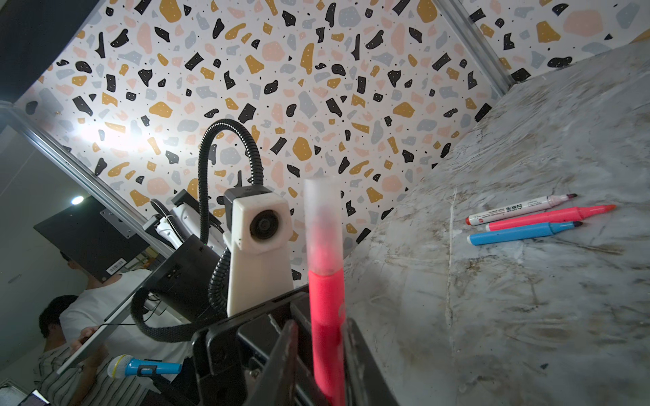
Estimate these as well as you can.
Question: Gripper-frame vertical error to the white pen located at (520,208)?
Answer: 0.064 m down

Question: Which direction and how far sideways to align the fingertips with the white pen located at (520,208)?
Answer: 0.282 m right

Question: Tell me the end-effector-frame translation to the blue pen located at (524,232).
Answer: 0.263 m right; 0.076 m down; 0.178 m forward

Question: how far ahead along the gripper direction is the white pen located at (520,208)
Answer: 0.213 m

